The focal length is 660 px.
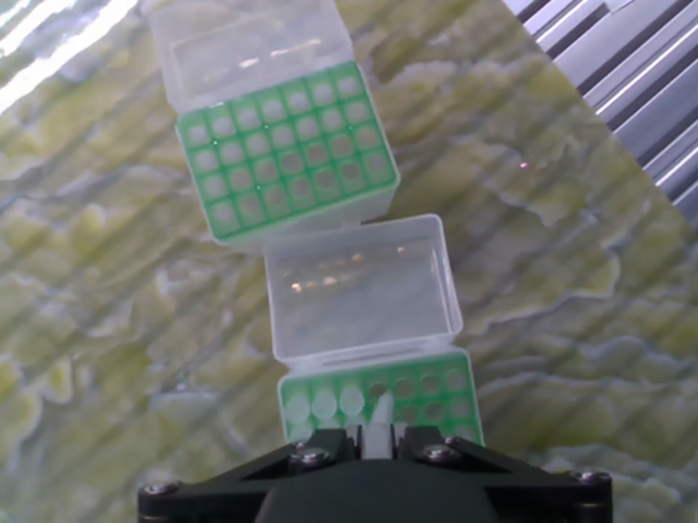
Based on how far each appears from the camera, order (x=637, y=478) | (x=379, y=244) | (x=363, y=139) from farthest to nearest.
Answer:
(x=637, y=478) → (x=379, y=244) → (x=363, y=139)

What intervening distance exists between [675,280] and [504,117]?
20.2 cm

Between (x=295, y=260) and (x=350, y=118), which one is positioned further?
(x=295, y=260)

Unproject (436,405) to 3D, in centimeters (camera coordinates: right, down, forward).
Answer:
(5.6, 9.3, 42.1)

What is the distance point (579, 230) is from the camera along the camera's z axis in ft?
1.81

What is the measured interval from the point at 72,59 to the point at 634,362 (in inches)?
21.01

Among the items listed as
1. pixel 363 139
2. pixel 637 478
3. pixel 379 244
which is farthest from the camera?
pixel 637 478

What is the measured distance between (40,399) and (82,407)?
0.03 meters

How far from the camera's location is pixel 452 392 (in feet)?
1.38

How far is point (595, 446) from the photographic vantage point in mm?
550

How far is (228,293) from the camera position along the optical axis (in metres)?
0.56

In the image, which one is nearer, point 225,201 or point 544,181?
point 225,201

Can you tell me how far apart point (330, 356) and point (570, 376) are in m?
0.23

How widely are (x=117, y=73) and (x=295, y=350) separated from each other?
27.2 centimetres

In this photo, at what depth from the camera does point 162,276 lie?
55.6 cm

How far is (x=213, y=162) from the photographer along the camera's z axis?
42.0cm

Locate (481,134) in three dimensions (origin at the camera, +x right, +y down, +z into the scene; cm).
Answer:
(11.2, -10.8, 55.2)

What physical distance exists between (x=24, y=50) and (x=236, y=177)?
10.59 inches

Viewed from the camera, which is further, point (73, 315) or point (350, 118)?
point (73, 315)

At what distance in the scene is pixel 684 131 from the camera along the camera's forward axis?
0.55 metres

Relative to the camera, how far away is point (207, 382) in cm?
55.5

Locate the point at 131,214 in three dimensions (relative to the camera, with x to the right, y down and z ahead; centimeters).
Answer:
(-17.9, -3.9, 55.7)

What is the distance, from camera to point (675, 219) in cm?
55.0
